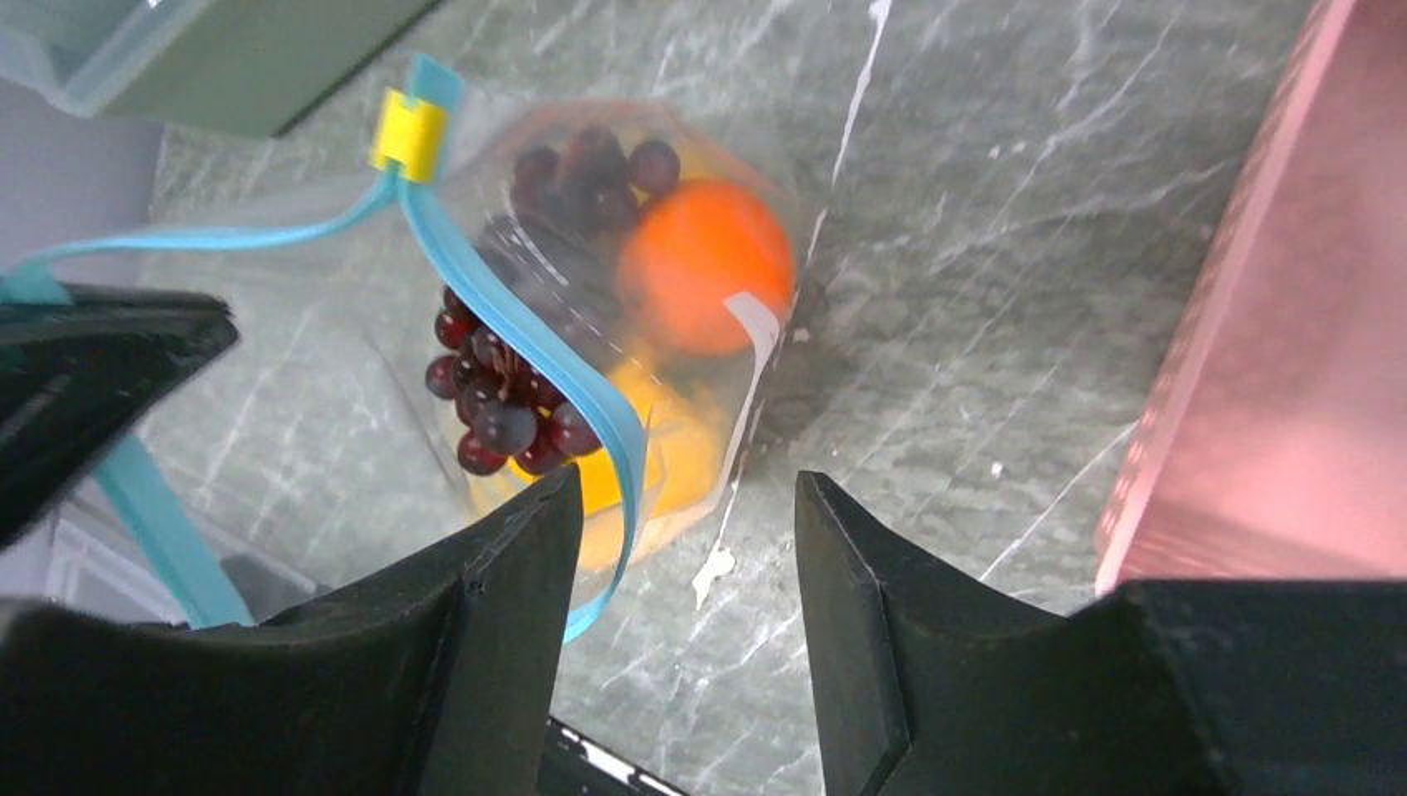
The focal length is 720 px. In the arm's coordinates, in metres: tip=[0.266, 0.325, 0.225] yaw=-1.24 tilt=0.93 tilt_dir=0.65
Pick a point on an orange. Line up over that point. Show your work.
Orange: pixel (705, 252)
Spot straight below the gripper: (881, 431)
Offset right in the image: about -0.048 m
Offset up in the image: about 0.072 m
Image right, in the arm's axes = (cos(yaw), sin(yaw)) = (cos(-1.24), sin(-1.24)) = (0.325, -0.946)
Image up, in the arm's axes = (-sin(yaw), cos(yaw)) = (0.946, 0.325)
Move = offset right * image right + offset up * image up = -0.048 * (0.325, -0.946) + 0.072 * (0.946, 0.325) = (0.053, 0.069) m
Goal = tip + move = (0.266, 0.325) + (0.053, 0.069) = (0.319, 0.394) m
Distance to move = sqrt(0.053^2 + 0.069^2) = 0.087 m
Lined up to begin with (within 0.02 m)? 0.087 >= 0.02, so no
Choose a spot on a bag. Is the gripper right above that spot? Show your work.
Bag: pixel (510, 319)
Spot straight below the gripper: (881, 431)
Offset right in the image: about -0.029 m
Offset up in the image: about 0.033 m
Image right, in the arm's axes = (cos(yaw), sin(yaw)) = (cos(-1.24), sin(-1.24)) = (0.325, -0.946)
Image up, in the arm's axes = (-sin(yaw), cos(yaw)) = (0.946, 0.325)
Move = offset right * image right + offset up * image up = -0.029 * (0.325, -0.946) + 0.033 * (0.946, 0.325) = (0.022, 0.038) m
Goal = tip + move = (0.266, 0.325) + (0.022, 0.038) = (0.288, 0.363) m
Distance to move = sqrt(0.022^2 + 0.038^2) = 0.044 m
Lined up (within 0.02 m)? 0.044 >= 0.02, so no
